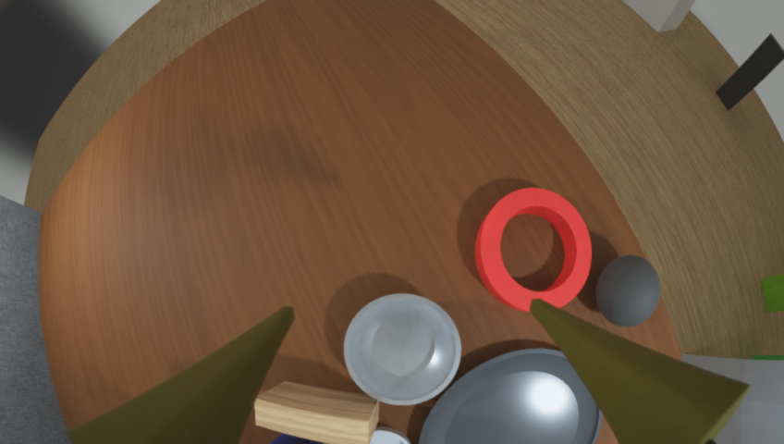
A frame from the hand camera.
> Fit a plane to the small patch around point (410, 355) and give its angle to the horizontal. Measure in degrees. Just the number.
0
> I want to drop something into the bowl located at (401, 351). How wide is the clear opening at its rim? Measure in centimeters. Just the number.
8
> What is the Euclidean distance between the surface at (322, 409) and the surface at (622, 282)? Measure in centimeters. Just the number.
26
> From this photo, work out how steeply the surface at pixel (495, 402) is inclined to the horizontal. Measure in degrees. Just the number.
0
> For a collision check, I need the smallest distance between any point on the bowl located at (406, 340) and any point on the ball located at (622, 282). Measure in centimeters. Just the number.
13
